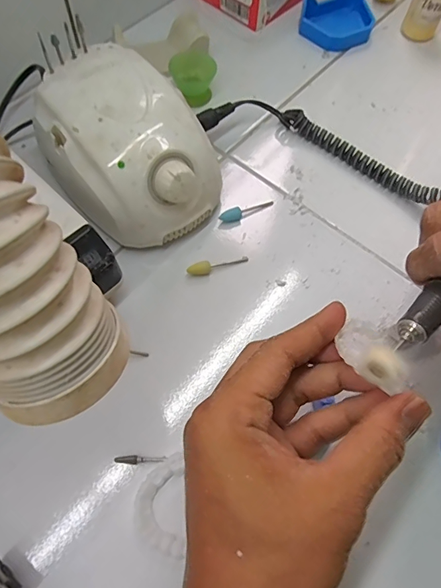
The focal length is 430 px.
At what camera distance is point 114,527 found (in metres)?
0.258

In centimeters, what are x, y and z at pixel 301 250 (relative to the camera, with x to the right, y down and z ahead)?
(6.6, -3.5, 34.7)

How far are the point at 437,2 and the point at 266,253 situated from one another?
12.90 inches

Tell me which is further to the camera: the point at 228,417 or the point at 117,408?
the point at 117,408

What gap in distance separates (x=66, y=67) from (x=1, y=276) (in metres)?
0.243

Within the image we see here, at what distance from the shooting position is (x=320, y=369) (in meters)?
0.225

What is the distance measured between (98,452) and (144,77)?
0.264 m

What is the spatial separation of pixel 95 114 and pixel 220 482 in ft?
0.814

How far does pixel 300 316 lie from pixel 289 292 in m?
0.021

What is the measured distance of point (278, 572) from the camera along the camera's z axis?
0.528 feet

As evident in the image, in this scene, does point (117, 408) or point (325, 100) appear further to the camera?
point (325, 100)

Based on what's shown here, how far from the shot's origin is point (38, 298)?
0.144 metres

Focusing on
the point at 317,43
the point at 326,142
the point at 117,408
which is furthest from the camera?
the point at 317,43

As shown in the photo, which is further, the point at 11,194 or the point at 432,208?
the point at 432,208

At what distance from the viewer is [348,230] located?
358 millimetres

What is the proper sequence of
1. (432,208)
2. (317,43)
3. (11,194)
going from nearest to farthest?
1. (11,194)
2. (432,208)
3. (317,43)

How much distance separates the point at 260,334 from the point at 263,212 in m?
0.109

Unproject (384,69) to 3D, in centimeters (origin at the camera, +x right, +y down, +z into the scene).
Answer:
(17.1, -23.5, 44.5)

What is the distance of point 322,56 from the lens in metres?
0.450

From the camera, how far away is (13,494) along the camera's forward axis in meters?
0.265

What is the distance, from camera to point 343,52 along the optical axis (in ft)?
1.482

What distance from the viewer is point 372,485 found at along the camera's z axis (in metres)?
0.177

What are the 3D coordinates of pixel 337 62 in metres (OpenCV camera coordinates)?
(0.122, -0.242, 0.445)
